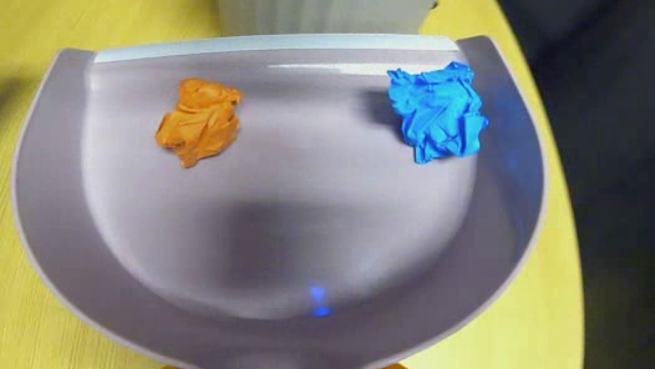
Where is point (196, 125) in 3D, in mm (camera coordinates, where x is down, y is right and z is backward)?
(-29, -58, -167)

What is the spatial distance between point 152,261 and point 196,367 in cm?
6.3

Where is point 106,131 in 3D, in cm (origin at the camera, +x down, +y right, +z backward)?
(-2.9, -10.7, -17.1)

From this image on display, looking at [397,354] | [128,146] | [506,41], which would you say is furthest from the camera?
[506,41]

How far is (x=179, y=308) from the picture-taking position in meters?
0.146

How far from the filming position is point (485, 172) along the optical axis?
0.168 meters

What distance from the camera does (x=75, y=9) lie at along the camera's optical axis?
36.7 cm

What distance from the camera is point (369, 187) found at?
17.0cm

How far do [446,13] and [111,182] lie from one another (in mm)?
435

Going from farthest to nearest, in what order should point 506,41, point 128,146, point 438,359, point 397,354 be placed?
1. point 506,41
2. point 438,359
3. point 128,146
4. point 397,354

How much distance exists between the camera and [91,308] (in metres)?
0.113

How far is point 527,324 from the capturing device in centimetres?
27.5

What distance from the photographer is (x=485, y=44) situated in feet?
0.542

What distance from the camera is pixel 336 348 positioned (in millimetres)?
129

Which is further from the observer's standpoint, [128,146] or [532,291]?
[532,291]

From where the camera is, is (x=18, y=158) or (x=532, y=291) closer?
(x=18, y=158)

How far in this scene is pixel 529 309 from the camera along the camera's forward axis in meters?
0.281

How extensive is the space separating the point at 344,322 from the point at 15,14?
554 millimetres

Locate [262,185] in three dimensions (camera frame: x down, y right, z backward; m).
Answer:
(0.000, -0.028, -0.169)

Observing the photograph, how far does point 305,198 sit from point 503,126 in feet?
0.307

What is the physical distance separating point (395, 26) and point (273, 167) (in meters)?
0.159

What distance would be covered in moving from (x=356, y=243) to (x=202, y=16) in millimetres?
349

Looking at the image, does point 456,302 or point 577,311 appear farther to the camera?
point 577,311
